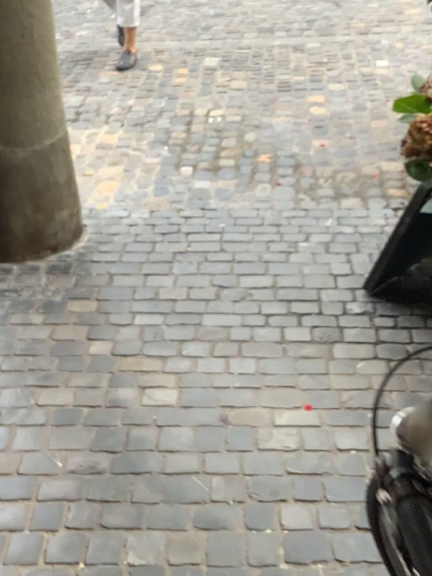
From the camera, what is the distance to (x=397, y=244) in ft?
9.65

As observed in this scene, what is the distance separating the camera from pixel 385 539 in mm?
786

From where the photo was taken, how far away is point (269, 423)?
240 cm

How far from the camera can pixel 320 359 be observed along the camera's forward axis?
2.65 meters

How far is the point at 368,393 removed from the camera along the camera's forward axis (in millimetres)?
2474

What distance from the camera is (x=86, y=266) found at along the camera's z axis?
3257 millimetres

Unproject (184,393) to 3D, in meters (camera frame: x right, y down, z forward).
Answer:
(-0.09, 0.29, 2.54)

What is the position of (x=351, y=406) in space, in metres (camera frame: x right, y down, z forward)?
(0.36, 0.32, 2.47)

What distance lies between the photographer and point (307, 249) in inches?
130

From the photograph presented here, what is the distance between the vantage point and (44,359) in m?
2.71

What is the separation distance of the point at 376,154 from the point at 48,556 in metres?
2.68

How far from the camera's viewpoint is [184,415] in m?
2.45

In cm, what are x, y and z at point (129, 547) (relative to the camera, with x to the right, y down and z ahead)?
(-19, 56, 203)
